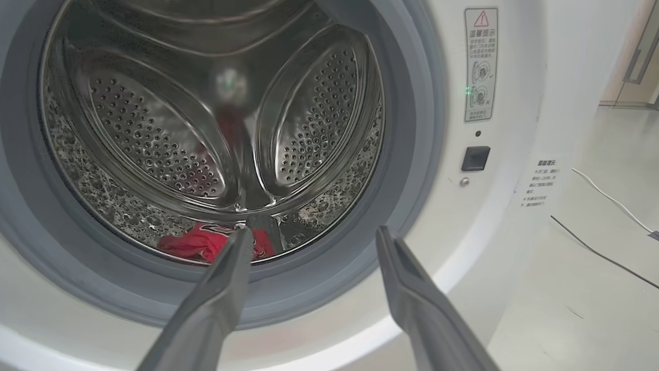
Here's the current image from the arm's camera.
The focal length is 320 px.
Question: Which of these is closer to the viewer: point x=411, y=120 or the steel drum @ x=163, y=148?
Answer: That's point x=411, y=120.

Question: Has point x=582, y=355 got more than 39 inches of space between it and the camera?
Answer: No.

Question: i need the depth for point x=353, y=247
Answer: I'd say 11.2 inches.

